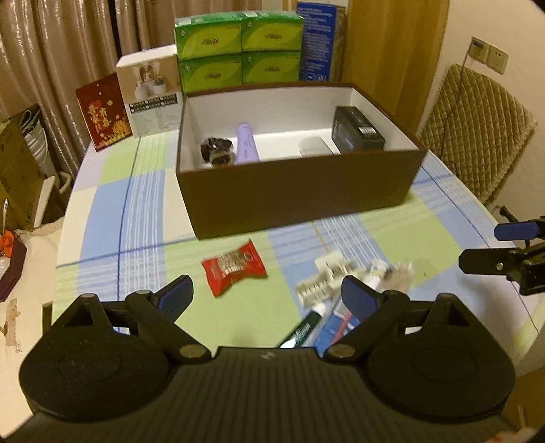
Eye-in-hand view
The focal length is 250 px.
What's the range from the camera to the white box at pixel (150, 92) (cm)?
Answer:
The depth is 44.4 centimeters.
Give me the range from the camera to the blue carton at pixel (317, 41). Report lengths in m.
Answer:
It's 0.463 meters away.
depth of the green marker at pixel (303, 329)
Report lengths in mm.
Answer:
The depth is 250 millimeters.
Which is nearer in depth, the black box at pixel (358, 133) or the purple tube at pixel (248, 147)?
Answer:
Looks like the black box.
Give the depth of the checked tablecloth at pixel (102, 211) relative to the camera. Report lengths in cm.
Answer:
Roughly 36.8 centimeters.
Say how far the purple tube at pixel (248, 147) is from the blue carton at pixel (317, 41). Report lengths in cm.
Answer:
Around 30.4 centimeters.
